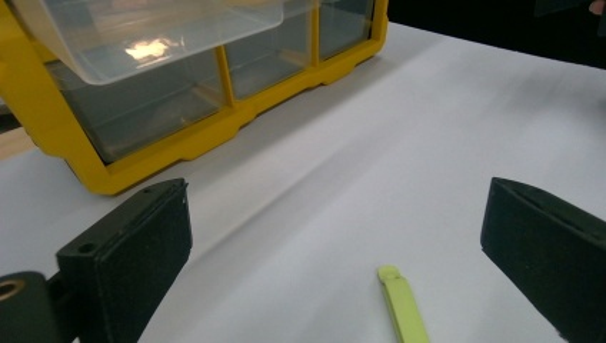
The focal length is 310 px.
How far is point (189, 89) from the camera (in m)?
0.260
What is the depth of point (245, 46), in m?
0.282
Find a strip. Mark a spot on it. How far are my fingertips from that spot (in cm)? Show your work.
Where the fingertips would meet: pixel (330, 192), depth ~ 11.4 cm
Strip: pixel (402, 303), depth ~ 17.1 cm
Ahead = object depth - fingertip depth = 17.1 - 11.4 = 5.7 cm
Right of the fingertips ~ 4.5 cm
Down from the fingertips ~ 6.6 cm
Straight-line distance = sqrt(ahead**2 + right**2 + down**2) = sqrt(5.7**2 + 4.5**2 + 6.6**2) = 9.8 cm
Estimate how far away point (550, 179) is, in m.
0.256
